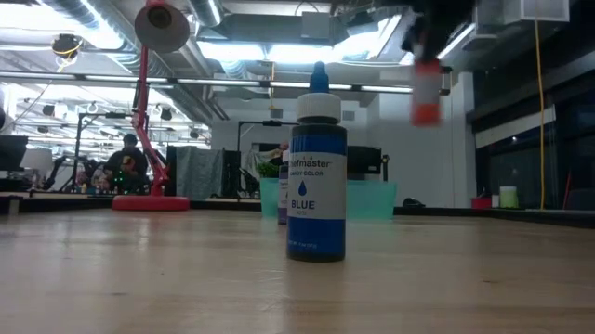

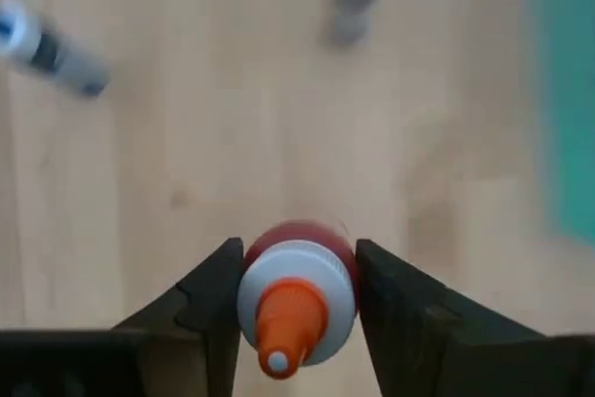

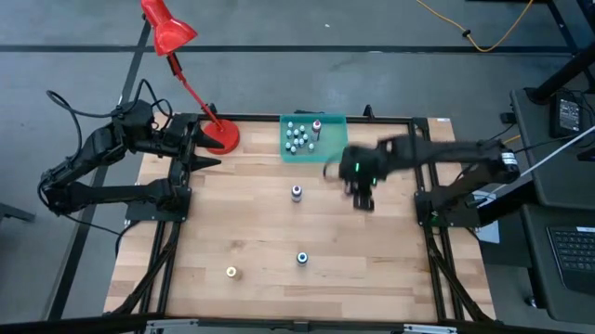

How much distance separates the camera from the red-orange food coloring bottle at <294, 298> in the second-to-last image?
7.7 cm.

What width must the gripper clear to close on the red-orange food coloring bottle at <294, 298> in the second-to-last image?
2.6 cm.

